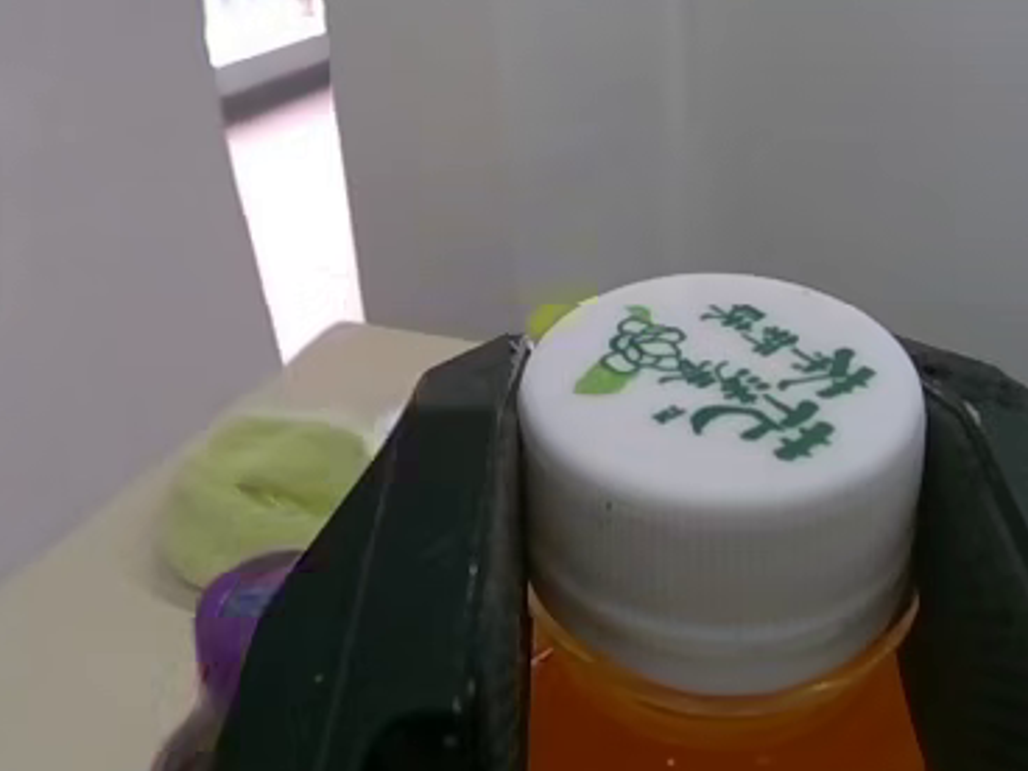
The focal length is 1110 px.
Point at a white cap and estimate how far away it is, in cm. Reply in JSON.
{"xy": [724, 426], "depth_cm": 7.7}
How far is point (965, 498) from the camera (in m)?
0.07
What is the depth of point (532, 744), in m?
0.09
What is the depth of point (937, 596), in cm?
7.7
